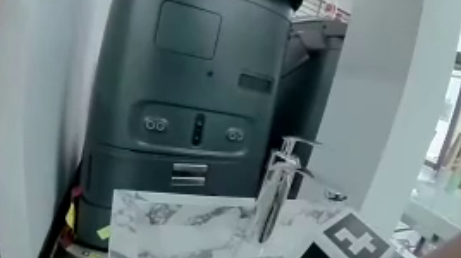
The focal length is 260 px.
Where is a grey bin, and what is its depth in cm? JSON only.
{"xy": [186, 81], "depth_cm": 65.1}
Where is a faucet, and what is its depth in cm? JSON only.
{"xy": [282, 169], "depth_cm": 36.2}
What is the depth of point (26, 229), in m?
0.550
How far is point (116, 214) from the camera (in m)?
0.311
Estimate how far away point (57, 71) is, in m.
0.666
